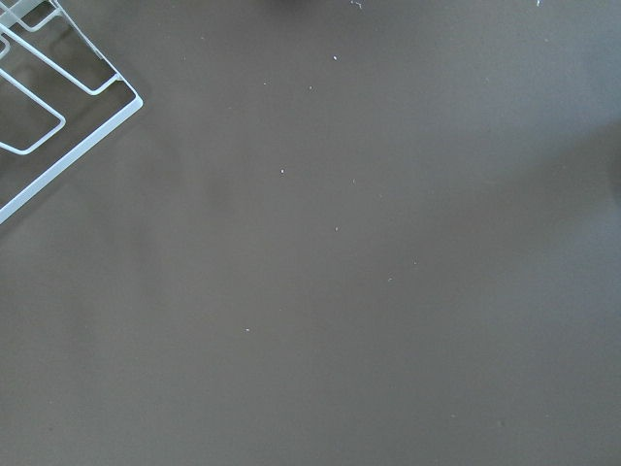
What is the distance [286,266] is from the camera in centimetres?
36.5

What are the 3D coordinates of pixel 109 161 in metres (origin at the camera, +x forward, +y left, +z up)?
(0.367, 0.164, 0.060)

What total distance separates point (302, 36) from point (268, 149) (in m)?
0.106

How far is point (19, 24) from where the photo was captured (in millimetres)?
374

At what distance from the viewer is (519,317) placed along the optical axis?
0.371m

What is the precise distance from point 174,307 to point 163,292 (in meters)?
0.014

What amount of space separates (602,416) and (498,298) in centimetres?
12.6

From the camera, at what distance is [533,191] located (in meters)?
0.386

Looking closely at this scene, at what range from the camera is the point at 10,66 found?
372mm

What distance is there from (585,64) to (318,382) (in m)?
0.365

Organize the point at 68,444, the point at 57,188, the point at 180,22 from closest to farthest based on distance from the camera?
the point at 68,444
the point at 57,188
the point at 180,22

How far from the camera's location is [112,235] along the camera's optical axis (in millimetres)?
360

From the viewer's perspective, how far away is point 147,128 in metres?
0.373

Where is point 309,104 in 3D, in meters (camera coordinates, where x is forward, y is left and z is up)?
(0.383, 0.002, 0.111)

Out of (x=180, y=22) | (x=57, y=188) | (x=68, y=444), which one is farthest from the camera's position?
(x=180, y=22)

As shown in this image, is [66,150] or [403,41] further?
[403,41]

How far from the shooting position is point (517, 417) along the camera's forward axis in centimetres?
36.1

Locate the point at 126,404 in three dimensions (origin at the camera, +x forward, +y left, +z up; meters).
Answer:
(0.344, 0.141, -0.129)

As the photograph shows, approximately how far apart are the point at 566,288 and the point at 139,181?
36.4 cm

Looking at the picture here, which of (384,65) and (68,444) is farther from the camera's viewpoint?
(384,65)

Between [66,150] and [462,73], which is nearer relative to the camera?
[66,150]

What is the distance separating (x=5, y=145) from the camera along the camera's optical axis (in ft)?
1.124

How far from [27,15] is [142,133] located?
0.462ft
